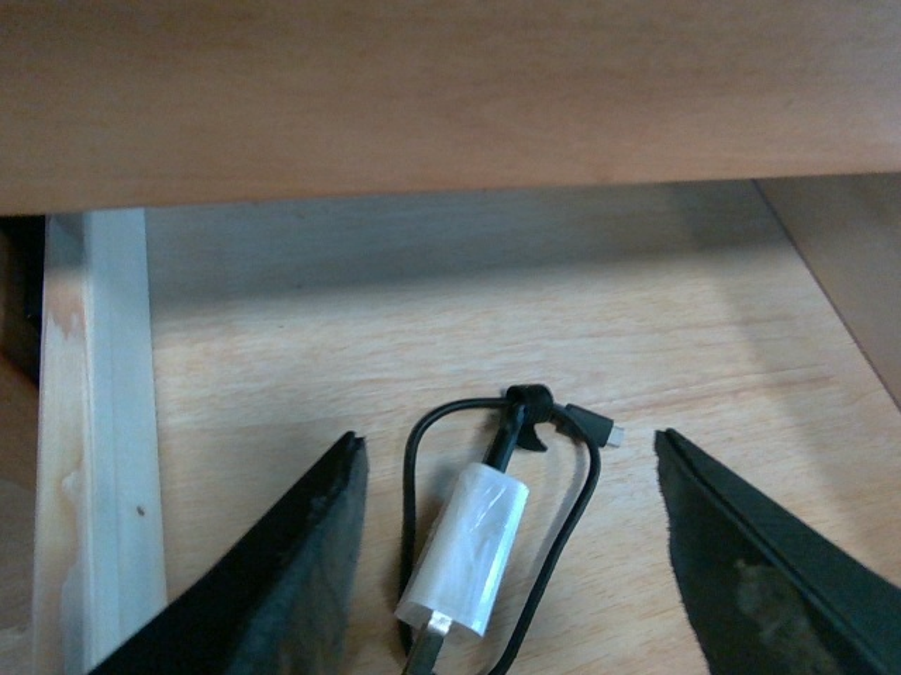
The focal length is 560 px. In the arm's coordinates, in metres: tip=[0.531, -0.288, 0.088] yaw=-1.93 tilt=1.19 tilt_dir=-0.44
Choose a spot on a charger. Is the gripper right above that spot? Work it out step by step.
Charger: pixel (465, 550)
Going straight down, the gripper lands at: (417, 574)
Offset right in the picture ≈ 0.014 m
Offset up in the picture ≈ 0.007 m
Picture right, in the arm's axes = (cos(yaw), sin(yaw)) = (cos(-1.93), sin(-1.93)) = (-0.352, -0.936)
Picture up, in the arm's axes = (-sin(yaw), cos(yaw)) = (0.936, -0.352)
Move = offset right × picture right + offset up × picture up = 0.014 × (-0.352, -0.936) + 0.007 × (0.936, -0.352) = (0.002, -0.016) m
Goal = tip + move = (0.531, -0.288) + (0.002, -0.016) = (0.533, -0.304) m
Distance to move = √(0.002² + (-0.016)²) = 0.016 m
Lined up (within 0.02 m)? 0.016 < 0.02, so yes
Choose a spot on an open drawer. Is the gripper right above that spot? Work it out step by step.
Open drawer: pixel (424, 339)
Going straight down, the gripper lands at: (417, 574)
Offset right in the picture ≈ 0.002 m
Offset up in the picture ≈ 0.108 m
Picture right, in the arm's axes = (cos(yaw), sin(yaw)) = (cos(-1.93), sin(-1.93)) = (-0.352, -0.936)
Picture up, in the arm's axes = (-sin(yaw), cos(yaw)) = (0.936, -0.352)
Move = offset right × picture right + offset up × picture up = 0.002 × (-0.352, -0.936) + 0.108 × (0.936, -0.352) = (0.100, -0.040) m
Goal = tip + move = (0.531, -0.288) + (0.100, -0.040) = (0.631, -0.328) m
Distance to move = √(0.100² + (-0.040)²) = 0.108 m
Lined up (within 0.02 m)? 0.108 ≥ 0.02, so no
